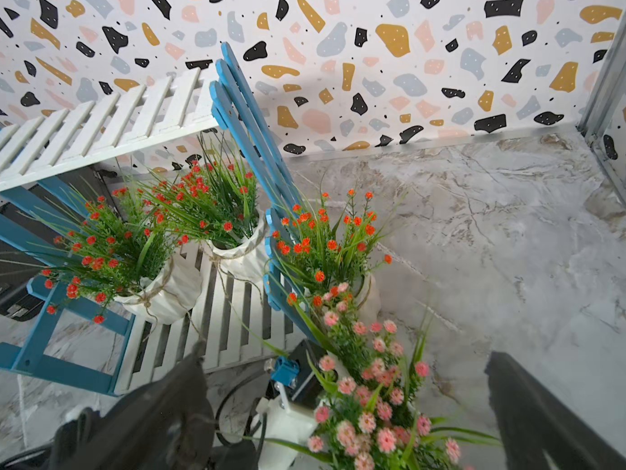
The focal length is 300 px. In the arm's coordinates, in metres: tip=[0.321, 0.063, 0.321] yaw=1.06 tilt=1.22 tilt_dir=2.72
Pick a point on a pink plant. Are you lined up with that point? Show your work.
Pink plant: pixel (385, 434)
Where the gripper would land if it went straight down: (393, 432)
Gap right in the image: about -0.005 m
Gap up in the image: about -0.001 m
Image right, in the arm's axes = (cos(yaw), sin(yaw)) = (cos(1.06), sin(1.06)) = (0.489, 0.872)
Image up, in the arm's axes = (-sin(yaw), cos(yaw)) = (-0.872, 0.489)
Move = gap right * image right + gap up * image up = -0.005 * (0.489, 0.872) + (-0.001) * (-0.872, 0.489) = (-0.002, -0.005) m
Goal = tip + move = (0.321, 0.063) + (-0.002, -0.005) = (0.319, 0.058) m
Distance to move = sqrt((-0.002)^2 + (-0.005)^2) = 0.005 m
Lined up (within 0.02 m)? 0.005 < 0.02, so yes
